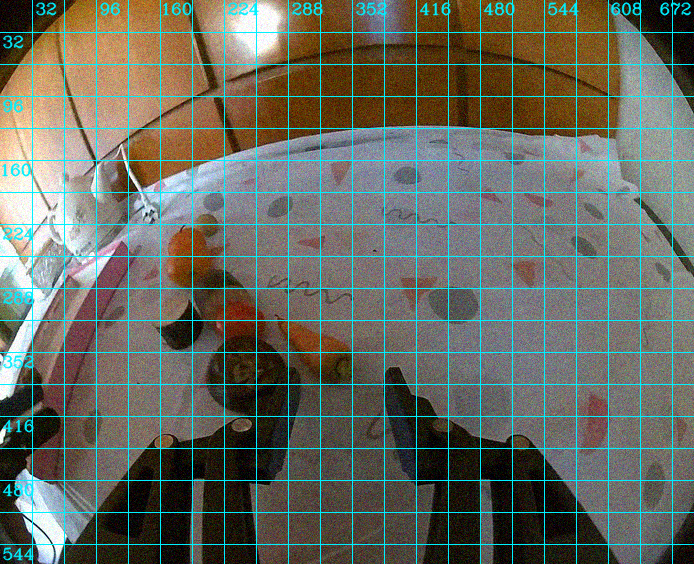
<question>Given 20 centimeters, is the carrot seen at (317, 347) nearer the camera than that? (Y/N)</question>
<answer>Y.</answer>
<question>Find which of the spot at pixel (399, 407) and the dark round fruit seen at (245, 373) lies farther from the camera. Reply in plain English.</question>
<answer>I'd go with the dark round fruit seen at (245, 373).</answer>
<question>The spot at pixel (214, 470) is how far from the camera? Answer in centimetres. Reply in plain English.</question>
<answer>Somewhere near 5.3 centimeters.</answer>
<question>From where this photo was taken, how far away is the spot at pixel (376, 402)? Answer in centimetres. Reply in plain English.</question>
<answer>Estimated at 12.4 centimeters.</answer>
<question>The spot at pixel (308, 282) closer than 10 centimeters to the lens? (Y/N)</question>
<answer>N.</answer>
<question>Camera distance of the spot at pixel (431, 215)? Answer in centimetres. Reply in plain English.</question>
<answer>That's 21.7 centimeters.</answer>
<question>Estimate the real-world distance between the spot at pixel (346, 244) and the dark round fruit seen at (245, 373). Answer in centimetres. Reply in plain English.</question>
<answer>12.8 centimeters or so.</answer>
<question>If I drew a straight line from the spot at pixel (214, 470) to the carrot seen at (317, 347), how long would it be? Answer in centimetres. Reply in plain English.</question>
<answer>roughly 8.4 centimeters</answer>
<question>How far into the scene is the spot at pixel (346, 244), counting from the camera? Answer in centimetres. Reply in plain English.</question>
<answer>20.8 centimeters.</answer>
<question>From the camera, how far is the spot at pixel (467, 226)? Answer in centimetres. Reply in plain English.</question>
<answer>Approximately 20.0 centimeters.</answer>
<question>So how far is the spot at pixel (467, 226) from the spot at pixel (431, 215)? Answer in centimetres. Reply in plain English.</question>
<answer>I'd say 3.4 centimeters.</answer>
